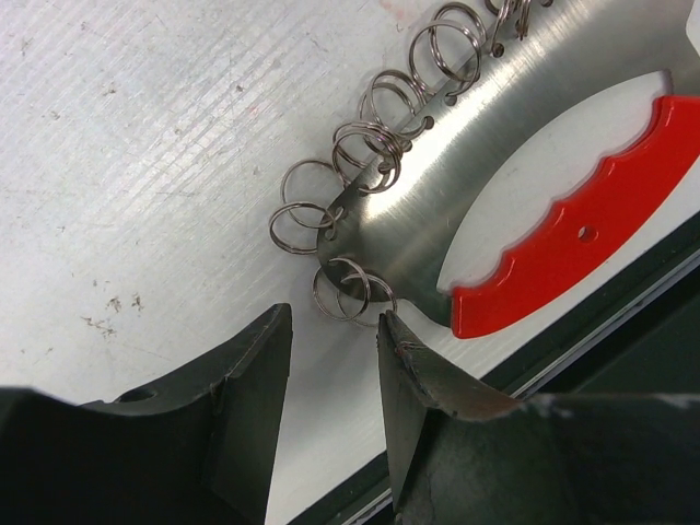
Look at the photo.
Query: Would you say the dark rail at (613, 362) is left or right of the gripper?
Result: Right
